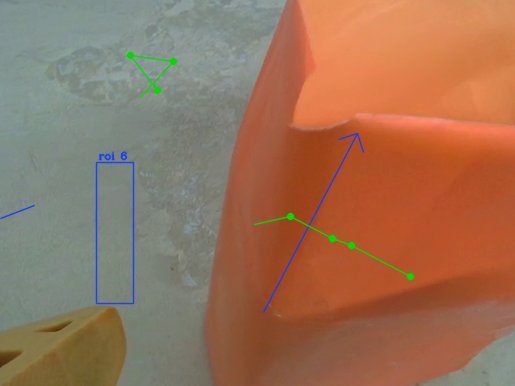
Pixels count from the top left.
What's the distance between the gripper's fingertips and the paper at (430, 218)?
Approx. 0.036m
